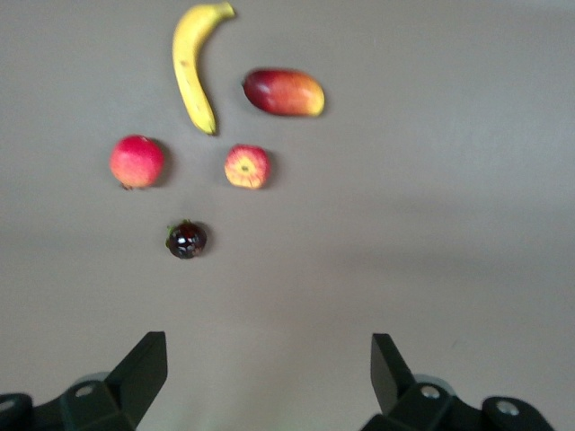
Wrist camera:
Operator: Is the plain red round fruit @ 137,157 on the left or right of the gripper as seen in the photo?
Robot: left
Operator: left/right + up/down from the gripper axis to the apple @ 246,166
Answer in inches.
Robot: left by 2.1 in, then up by 4.3 in
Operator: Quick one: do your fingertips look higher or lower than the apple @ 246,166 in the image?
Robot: lower
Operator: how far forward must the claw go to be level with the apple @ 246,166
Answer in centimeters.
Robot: 35.5 cm
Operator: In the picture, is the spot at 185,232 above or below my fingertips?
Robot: above
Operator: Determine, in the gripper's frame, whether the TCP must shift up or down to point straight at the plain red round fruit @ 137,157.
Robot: up
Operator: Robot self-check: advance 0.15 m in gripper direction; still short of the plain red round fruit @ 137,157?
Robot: yes
